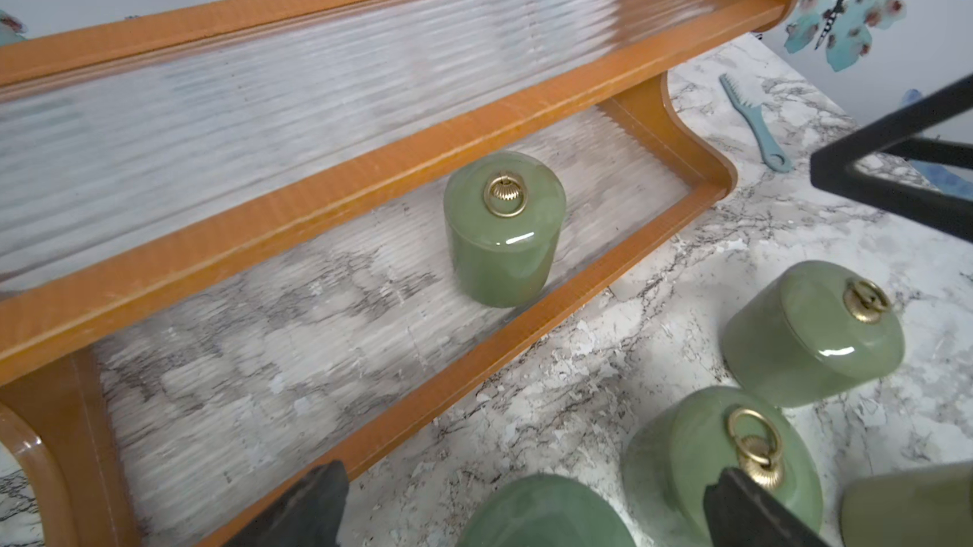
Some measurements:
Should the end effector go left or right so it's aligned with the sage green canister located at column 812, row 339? right
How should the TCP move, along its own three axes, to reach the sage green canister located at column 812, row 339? Right 16.5 cm, down 4.7 cm, forward 11.5 cm
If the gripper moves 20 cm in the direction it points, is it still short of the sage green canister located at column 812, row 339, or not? No
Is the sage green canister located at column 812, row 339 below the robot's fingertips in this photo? No
